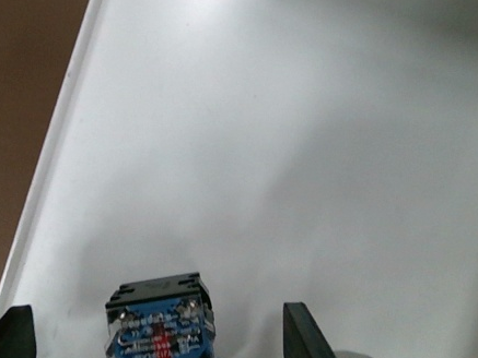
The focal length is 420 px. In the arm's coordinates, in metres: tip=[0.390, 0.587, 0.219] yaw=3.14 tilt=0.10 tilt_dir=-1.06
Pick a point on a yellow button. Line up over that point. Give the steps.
Yellow button: pixel (160, 353)
Going straight down, the gripper lands at: (159, 311)
Error right in the image ≈ 0.002 m
Error up in the image ≈ -0.008 m
Image right, in the arm's axes = (cos(yaw), sin(yaw)) = (cos(3.14), sin(3.14)) = (-1.000, 0.002)
Image up, in the arm's axes = (-sin(yaw), cos(yaw)) = (-0.002, -1.000)
Move = error right × image right + error up × image up = 0.002 × (-1.000, 0.002) + (-0.008) × (-0.002, -1.000) = (-0.002, 0.008) m
New position = tip + move = (0.390, 0.587) + (-0.002, 0.008) = (0.388, 0.595) m
Length of the move = √((-0.002)² + 0.008²) = 0.008 m
Already lined up (within 0.02 m)? 0.008 < 0.02, so yes
